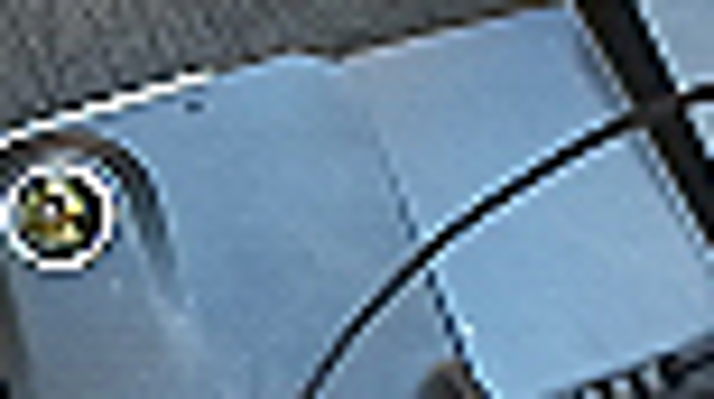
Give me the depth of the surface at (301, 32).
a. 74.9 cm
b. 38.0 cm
a
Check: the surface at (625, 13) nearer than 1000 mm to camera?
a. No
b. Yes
b
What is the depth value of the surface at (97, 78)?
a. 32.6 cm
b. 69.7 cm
b
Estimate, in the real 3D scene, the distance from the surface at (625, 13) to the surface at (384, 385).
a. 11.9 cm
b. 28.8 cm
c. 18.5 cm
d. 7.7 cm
b
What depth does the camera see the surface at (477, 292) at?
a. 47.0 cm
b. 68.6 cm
a
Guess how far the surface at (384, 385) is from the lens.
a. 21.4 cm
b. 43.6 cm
b
